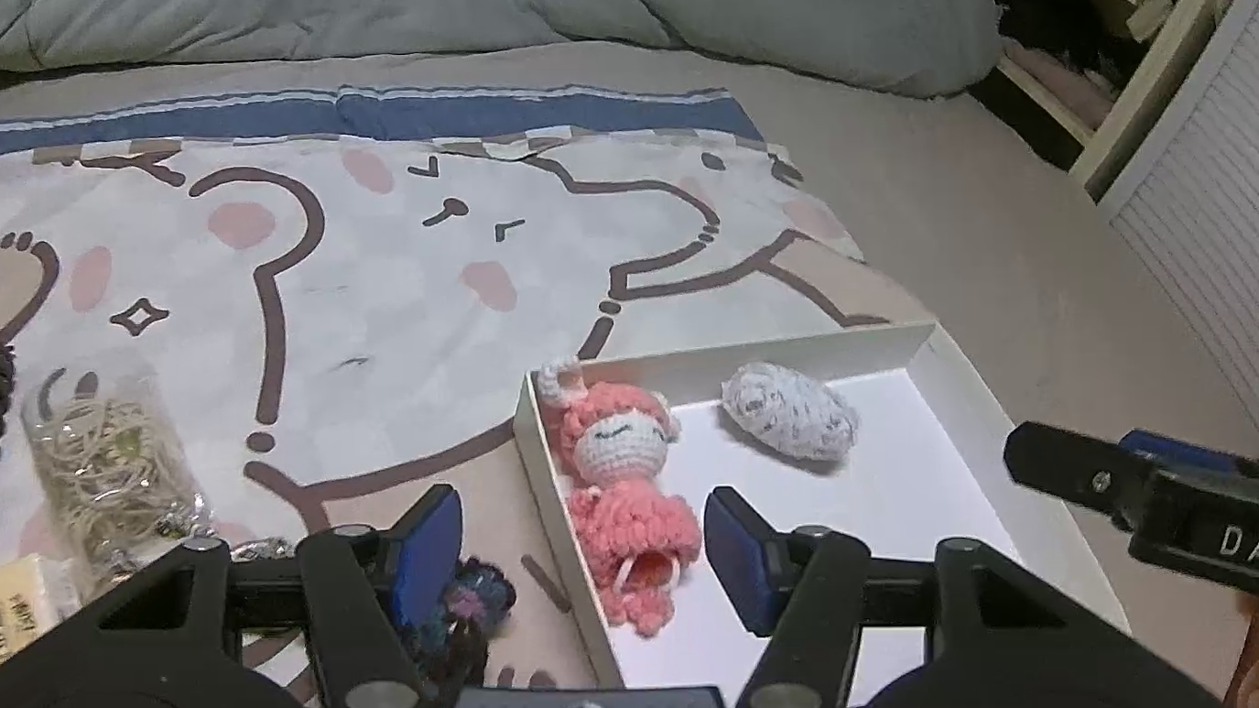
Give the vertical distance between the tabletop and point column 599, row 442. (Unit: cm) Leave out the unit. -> 4.0
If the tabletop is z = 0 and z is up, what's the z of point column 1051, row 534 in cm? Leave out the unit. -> 4.3
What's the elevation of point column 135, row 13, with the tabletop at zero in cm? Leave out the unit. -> 4.2
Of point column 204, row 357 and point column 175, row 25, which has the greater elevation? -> point column 175, row 25
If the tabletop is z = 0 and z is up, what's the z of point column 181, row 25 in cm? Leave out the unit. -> 2.6
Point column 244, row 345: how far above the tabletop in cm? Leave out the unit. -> 0.0
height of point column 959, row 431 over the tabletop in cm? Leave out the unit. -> 2.0
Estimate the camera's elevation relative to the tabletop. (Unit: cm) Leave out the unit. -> 30.3
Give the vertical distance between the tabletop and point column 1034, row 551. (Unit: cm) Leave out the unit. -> 2.5
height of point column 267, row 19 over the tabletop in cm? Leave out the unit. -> 2.2
